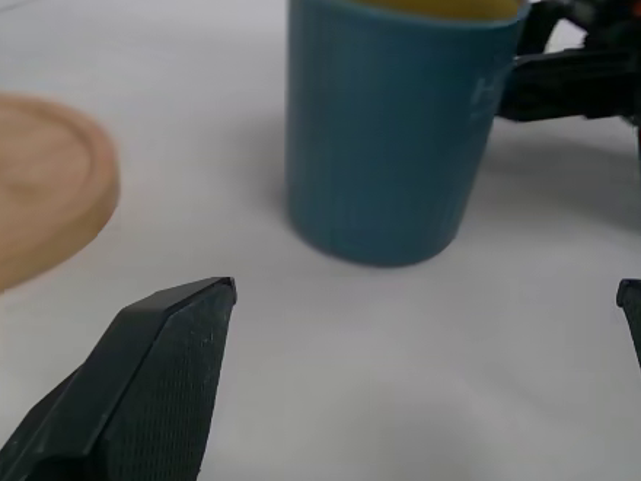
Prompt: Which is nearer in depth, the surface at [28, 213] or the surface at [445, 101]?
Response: In the comparison between the surface at [28, 213] and the surface at [445, 101], the closer to the camera is the surface at [445, 101].

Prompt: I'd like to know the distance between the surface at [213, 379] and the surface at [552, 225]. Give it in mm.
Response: Going straight from the surface at [213, 379] to the surface at [552, 225] covers 197mm.

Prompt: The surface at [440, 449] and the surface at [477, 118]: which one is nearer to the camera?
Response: Of the surface at [477, 118] and the surface at [440, 449], the one nearer the lens is the surface at [440, 449].

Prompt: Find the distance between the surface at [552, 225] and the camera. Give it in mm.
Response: Measured from the camera, the surface at [552, 225] is 247mm away.

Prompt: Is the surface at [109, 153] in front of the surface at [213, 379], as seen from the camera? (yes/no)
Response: No

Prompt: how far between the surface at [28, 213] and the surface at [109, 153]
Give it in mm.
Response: Going straight from the surface at [28, 213] to the surface at [109, 153] covers 43mm.

